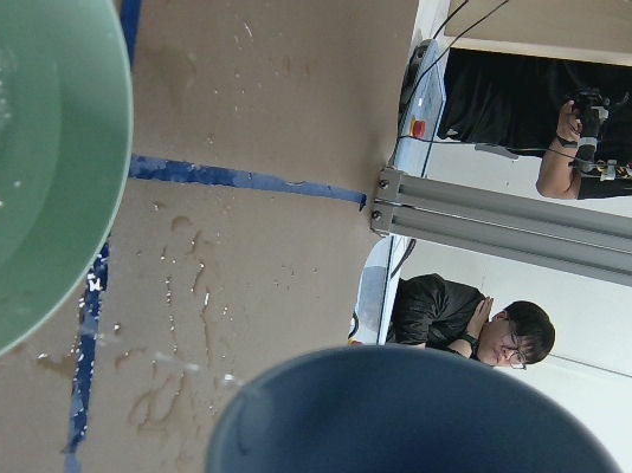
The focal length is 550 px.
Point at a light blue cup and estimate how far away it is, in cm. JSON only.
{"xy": [359, 455], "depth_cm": 15.2}
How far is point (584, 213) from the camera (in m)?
0.502
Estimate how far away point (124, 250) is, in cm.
24.2
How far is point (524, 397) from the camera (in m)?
0.139
